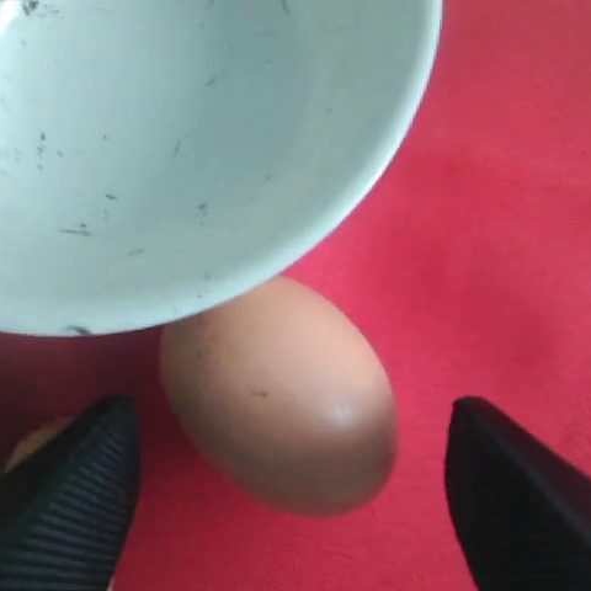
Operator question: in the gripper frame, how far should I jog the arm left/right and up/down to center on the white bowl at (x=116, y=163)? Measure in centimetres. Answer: The gripper should go 4.5 centimetres to the left and 4.6 centimetres up.
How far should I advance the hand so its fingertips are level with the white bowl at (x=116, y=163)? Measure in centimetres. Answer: About 5.2 centimetres, forward only.
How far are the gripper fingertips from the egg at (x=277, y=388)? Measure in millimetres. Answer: That's about 15 millimetres.
